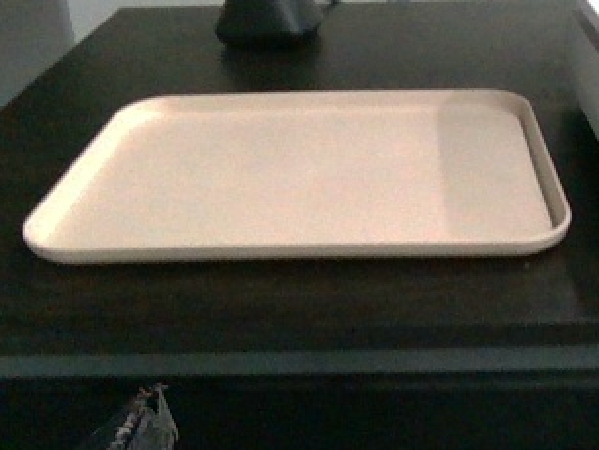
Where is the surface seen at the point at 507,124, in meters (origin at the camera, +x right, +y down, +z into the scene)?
(0.147, -0.072, 0.544)

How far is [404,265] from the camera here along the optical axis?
1.348 feet

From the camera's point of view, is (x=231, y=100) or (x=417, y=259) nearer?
(x=417, y=259)

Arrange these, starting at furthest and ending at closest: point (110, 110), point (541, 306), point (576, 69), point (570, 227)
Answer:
point (110, 110) → point (576, 69) → point (570, 227) → point (541, 306)

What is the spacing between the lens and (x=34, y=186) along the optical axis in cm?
53.7

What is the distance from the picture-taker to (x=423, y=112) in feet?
1.899

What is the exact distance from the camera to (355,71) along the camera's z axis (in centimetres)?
67.4

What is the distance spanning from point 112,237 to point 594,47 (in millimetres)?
317

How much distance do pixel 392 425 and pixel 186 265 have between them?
0.139 m

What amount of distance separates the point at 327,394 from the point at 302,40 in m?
0.449

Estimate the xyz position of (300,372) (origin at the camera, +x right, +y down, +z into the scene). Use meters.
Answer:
(0.001, 0.072, 0.389)

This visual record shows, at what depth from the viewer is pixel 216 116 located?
0.609 meters

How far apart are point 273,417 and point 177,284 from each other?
85mm

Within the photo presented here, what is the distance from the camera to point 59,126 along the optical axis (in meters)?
0.627

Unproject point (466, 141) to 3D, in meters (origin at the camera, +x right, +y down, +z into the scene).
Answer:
(0.114, -0.057, 0.529)

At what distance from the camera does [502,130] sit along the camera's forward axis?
539mm

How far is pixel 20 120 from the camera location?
0.641 meters

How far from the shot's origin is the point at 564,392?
369 mm

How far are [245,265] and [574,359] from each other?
17.7cm

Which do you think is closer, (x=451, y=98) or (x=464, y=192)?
(x=464, y=192)

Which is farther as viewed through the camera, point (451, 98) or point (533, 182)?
point (451, 98)

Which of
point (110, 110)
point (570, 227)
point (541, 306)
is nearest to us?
point (541, 306)

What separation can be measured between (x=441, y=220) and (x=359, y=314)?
0.094 meters
